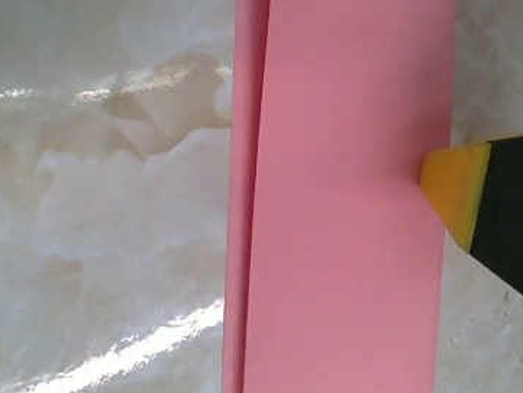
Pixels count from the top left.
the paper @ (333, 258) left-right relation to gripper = right
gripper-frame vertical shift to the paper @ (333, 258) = 67 millimeters down
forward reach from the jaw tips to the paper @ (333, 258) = 100 millimeters
